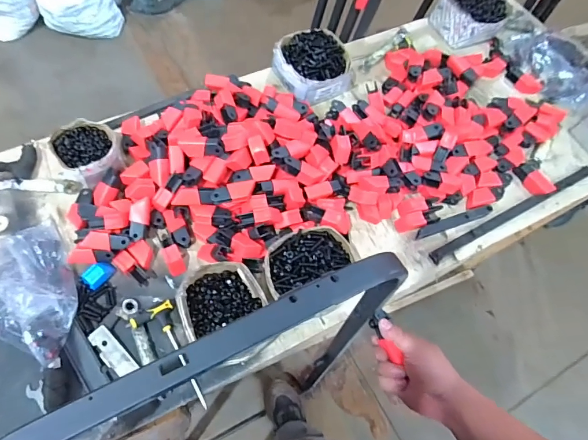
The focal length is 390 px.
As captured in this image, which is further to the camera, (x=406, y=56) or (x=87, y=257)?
(x=406, y=56)

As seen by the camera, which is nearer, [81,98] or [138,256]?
[138,256]

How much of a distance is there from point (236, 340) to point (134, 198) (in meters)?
0.456

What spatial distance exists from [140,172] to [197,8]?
2083 mm

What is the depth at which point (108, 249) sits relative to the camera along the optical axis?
26.79 inches

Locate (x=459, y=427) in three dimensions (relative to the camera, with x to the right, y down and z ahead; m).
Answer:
(0.201, 0.255, 0.506)

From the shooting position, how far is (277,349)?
70.1 centimetres

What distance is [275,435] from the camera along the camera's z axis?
122.7cm

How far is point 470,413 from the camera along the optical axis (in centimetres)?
49.7

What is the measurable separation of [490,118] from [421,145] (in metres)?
0.266

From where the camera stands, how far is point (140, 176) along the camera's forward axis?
0.737 meters

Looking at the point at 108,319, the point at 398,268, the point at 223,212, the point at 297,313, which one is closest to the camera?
the point at 297,313

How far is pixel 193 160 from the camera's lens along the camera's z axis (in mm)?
752

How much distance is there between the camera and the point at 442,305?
1751 millimetres

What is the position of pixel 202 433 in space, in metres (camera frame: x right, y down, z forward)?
(-0.310, 0.713, 1.278)

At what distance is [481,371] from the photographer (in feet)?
5.502

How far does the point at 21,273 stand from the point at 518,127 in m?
1.188

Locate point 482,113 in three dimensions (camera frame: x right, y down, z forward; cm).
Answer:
(46.5, -26.7, 102.5)

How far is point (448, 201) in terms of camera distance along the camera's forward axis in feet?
2.955

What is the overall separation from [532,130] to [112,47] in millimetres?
2074

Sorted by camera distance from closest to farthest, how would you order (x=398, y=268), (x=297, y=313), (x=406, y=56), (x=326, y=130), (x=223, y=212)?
(x=297, y=313) < (x=398, y=268) < (x=223, y=212) < (x=326, y=130) < (x=406, y=56)

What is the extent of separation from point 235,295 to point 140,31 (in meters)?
1.972

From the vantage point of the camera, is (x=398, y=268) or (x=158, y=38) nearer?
(x=398, y=268)
